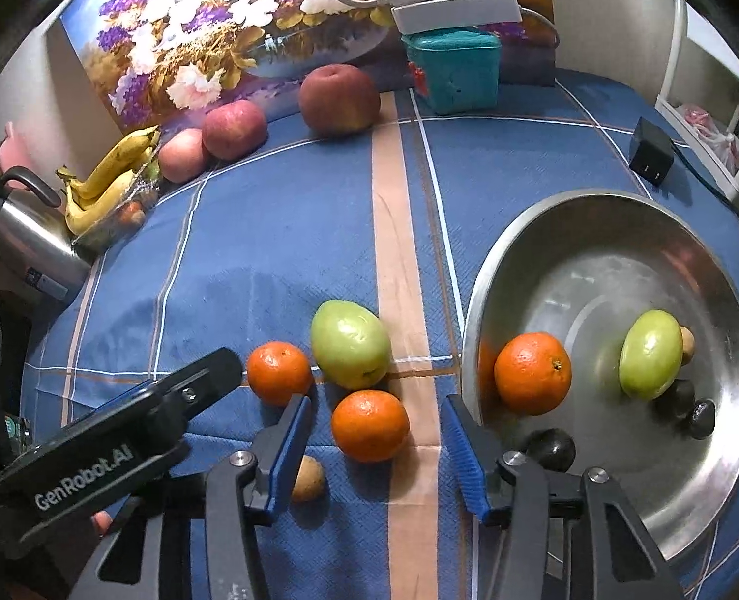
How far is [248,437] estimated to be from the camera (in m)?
0.16

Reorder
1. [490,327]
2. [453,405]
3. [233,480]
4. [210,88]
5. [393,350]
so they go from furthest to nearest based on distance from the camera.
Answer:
[210,88] > [393,350] > [490,327] > [453,405] > [233,480]

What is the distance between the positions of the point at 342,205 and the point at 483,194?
101 millimetres

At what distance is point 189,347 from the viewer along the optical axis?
0.20 m

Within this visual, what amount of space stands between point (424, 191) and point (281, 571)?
10.57 inches

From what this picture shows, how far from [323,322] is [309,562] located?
5.51 inches

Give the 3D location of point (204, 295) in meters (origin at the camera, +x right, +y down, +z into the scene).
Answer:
(-0.132, -0.005, 0.216)

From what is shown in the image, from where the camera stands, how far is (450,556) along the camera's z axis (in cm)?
10.9

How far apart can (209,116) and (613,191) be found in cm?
38.4

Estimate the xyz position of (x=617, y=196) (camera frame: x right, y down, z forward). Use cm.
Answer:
(16.0, -7.2, 13.8)

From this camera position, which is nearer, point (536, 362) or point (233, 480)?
point (233, 480)

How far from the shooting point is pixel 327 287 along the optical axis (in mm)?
187

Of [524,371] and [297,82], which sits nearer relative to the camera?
[524,371]

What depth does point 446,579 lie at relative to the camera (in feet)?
0.34

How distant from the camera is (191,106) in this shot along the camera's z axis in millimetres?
283

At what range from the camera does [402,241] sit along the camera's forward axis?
189 millimetres

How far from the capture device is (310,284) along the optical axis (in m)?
0.19

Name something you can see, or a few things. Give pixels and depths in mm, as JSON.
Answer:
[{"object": "small brown fruit", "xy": [307, 478], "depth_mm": 127}, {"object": "woven blue plaid tablecloth", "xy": [286, 261], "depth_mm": 205}, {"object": "smooth green mango", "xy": [350, 344], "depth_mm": 138}, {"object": "shiny steel bowl", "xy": [596, 217], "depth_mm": 149}]
